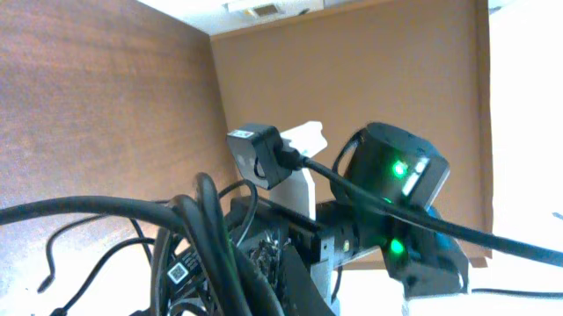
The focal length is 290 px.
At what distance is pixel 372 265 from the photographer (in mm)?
969

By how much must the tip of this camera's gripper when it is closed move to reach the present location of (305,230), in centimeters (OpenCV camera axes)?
(1.6, 1.4, 9.3)

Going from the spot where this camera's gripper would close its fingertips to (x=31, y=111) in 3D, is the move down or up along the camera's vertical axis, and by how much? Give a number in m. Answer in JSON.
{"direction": "up", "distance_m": 0.089}

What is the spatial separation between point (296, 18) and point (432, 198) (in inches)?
30.80

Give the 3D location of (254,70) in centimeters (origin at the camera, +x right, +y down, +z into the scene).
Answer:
(-8.6, -27.6, 89.6)

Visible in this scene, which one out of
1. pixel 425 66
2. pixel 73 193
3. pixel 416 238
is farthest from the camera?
pixel 425 66

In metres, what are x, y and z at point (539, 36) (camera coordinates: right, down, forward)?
(1.009, -0.479, 1.109)

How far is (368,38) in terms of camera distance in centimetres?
83.5

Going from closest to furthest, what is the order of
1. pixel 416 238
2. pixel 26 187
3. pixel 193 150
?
pixel 416 238, pixel 26 187, pixel 193 150

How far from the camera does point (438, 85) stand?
0.820m

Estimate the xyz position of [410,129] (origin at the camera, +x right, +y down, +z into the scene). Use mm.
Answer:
(385, -87, 855)

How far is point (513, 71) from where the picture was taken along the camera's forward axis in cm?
114.6

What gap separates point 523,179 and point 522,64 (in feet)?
1.576

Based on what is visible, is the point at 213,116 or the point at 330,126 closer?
the point at 213,116

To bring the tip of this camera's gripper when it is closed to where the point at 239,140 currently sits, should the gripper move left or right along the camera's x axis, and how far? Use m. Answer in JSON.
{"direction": "left", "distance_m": 0.027}

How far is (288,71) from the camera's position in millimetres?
883

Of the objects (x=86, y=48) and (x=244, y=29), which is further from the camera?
(x=244, y=29)

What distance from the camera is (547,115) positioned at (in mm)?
1154

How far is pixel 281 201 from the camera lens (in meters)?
0.220

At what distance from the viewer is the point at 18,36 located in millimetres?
329

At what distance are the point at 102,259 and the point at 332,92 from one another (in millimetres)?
717

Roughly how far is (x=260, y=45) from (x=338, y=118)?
329mm

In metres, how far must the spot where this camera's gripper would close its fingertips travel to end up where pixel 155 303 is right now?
0.107

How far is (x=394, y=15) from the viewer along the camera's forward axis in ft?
2.672

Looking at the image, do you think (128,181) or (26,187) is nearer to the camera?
(26,187)

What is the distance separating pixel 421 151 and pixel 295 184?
0.096 metres

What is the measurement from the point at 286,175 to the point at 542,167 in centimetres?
148.1
